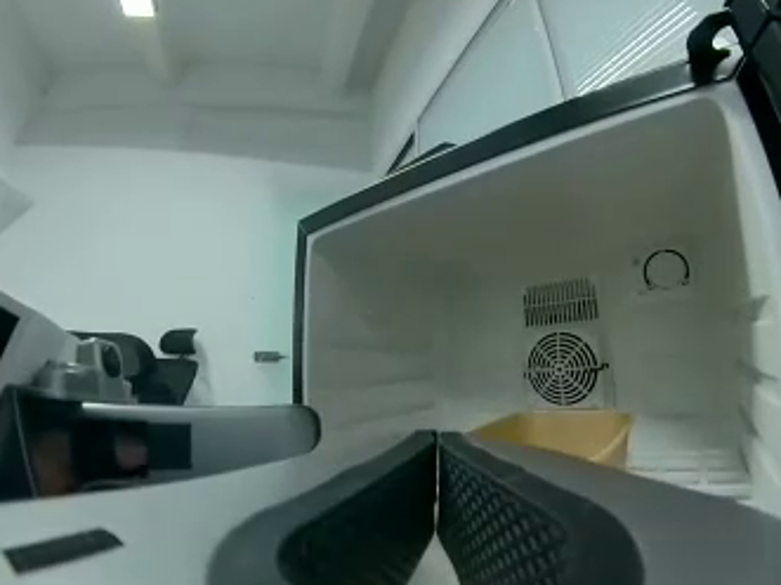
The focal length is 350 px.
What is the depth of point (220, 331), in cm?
210.4
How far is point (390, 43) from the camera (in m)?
2.574
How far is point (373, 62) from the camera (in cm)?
274.2
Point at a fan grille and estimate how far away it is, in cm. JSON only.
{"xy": [562, 362], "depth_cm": 37.7}
